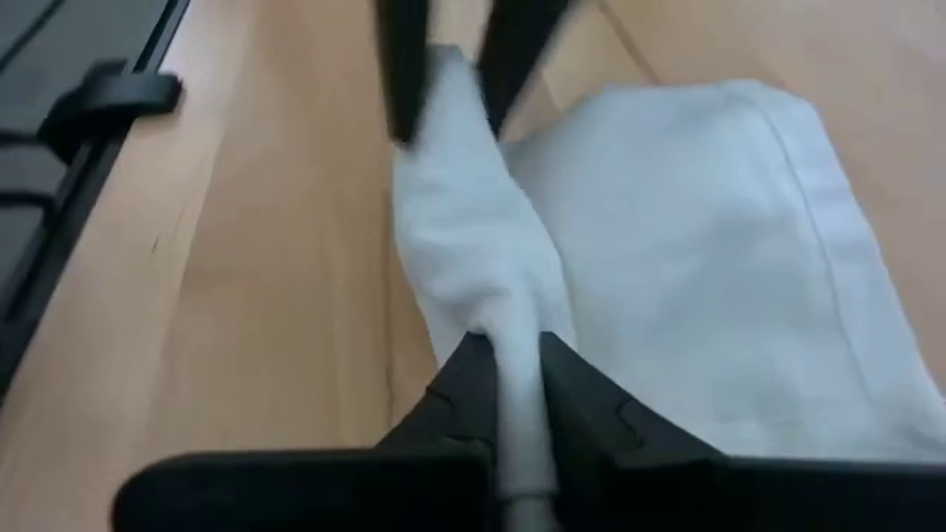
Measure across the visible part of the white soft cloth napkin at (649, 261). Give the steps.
True span ≈ 12.9 cm
Endpoints: (420, 301), (866, 225)
Span in pixels = √((866 − 420)² + (301 − 225)²) = 452 px
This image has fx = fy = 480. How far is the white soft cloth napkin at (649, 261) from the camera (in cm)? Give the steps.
Depth = focal length × true span / span in pixels = 480 × 12.9 / 452 = 13.7 cm
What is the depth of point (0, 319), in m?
0.14
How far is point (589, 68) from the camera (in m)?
0.19
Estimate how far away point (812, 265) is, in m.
0.13
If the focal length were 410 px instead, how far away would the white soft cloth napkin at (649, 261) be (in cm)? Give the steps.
Depth = focal length × true span / span in pixels = 410 × 12.9 / 452 = 11.7 cm
